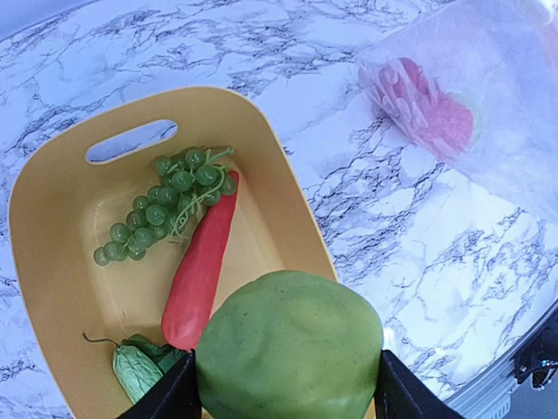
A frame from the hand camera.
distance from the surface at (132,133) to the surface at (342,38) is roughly 30.9 cm
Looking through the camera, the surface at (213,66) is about 31.8 cm away.
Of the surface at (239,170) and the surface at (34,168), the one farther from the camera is the surface at (239,170).
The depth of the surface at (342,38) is 36.5 cm.
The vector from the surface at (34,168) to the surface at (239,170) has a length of 19.1 cm.
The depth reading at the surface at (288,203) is 21.8 cm.
